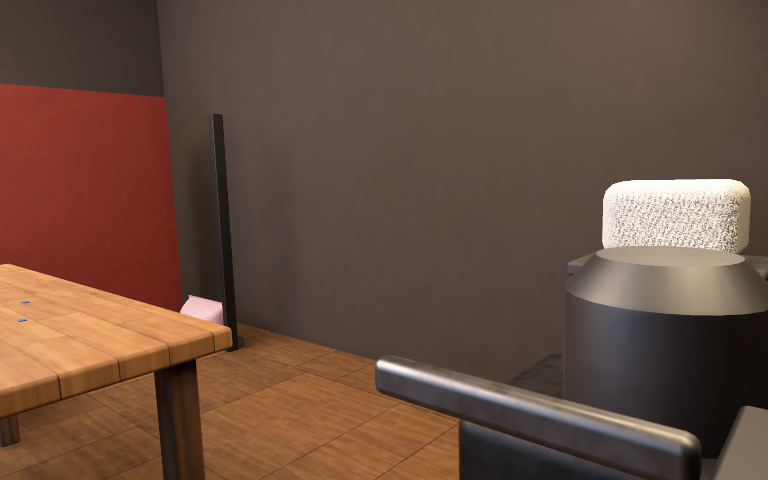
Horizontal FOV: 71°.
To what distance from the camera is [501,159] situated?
237.1 cm

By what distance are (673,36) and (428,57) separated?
3.465 ft

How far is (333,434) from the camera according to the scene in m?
2.182

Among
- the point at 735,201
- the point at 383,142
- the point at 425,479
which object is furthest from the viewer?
the point at 383,142

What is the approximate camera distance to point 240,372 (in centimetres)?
290.0

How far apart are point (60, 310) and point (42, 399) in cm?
55.0

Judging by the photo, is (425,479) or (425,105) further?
(425,105)

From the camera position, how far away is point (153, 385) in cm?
275.6

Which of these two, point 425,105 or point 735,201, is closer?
point 735,201

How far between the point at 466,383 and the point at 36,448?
208.0cm

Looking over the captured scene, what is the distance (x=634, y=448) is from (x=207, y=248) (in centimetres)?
373.2

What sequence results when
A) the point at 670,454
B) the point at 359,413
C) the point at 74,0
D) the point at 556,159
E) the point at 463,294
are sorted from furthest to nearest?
the point at 74,0
the point at 463,294
the point at 359,413
the point at 556,159
the point at 670,454

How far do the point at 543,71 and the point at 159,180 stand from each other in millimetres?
2404

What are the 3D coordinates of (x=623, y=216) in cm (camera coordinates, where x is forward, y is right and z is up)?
(148.0, 65.7, 6.4)

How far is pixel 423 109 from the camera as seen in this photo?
2.610 meters

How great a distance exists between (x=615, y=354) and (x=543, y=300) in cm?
138.3

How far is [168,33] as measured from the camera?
4033mm

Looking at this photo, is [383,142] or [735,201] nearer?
[735,201]

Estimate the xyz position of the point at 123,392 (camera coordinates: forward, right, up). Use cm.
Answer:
(267.8, -129.3, -75.7)

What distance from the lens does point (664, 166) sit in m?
1.952

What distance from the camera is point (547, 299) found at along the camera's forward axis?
2.307 metres

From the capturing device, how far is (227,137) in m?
3.696

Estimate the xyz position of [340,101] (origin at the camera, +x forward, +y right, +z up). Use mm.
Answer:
(2963, -239, 761)
